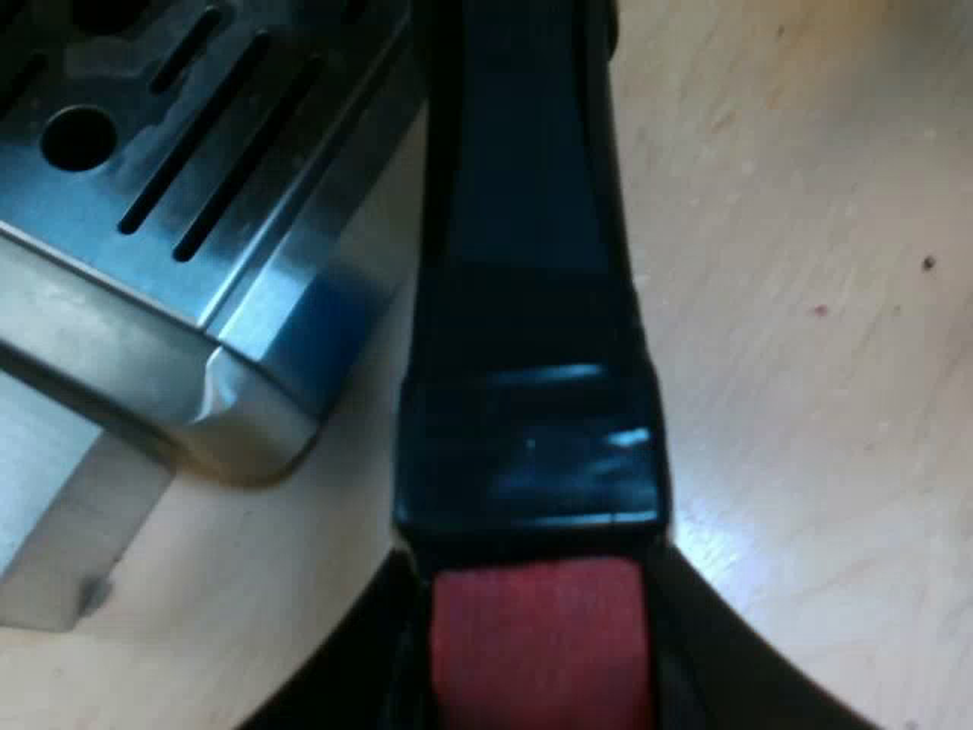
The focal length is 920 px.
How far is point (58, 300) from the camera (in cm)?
22.3
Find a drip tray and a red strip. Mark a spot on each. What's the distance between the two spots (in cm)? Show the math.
Drip tray: pixel (193, 148), depth ≈ 23.4 cm
Red strip: pixel (538, 647), depth ≈ 8.3 cm
Offset across the image ≈ 11.6 cm
Depth offset = 23.4 − 8.3 = 15.1 cm
Distance = √(offset across the image² + depth offset²) = √(11.6² + 15.1²) = 19.0 cm
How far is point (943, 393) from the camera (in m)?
0.274
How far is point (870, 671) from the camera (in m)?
0.249
